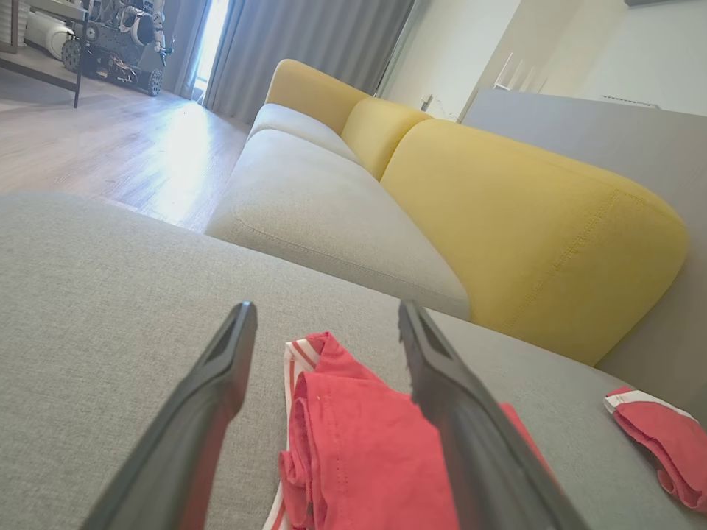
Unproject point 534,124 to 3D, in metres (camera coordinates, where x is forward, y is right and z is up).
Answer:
(1.383, 0.661, 0.514)

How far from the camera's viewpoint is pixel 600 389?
21.78 inches

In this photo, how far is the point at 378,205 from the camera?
1.057 metres

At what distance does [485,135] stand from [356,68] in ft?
8.970

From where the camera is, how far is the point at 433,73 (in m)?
2.393

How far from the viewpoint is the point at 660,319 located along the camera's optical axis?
0.786 metres

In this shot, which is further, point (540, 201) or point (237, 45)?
point (237, 45)

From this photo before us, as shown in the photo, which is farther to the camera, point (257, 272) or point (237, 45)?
point (237, 45)

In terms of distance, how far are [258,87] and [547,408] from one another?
3626 millimetres

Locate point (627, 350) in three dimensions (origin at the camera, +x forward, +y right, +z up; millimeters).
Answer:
(823, 608, -190)

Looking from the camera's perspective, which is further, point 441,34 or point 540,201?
point 441,34

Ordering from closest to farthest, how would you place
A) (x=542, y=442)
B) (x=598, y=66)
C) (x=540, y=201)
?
(x=542, y=442), (x=540, y=201), (x=598, y=66)

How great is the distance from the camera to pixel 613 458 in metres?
0.378

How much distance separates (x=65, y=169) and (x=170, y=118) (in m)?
1.407

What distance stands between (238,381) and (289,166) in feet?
3.176

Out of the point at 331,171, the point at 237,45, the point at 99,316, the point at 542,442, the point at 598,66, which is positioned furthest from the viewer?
the point at 237,45

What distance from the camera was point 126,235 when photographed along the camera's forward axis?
362 millimetres

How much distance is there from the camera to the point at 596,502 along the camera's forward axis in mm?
307

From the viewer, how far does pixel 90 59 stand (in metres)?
2.452

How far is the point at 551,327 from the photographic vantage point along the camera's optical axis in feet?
2.506

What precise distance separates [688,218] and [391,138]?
3.944 ft

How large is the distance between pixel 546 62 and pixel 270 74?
2391 mm

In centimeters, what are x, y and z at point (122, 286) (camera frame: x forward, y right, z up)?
(28.5, -19.3, -1.8)
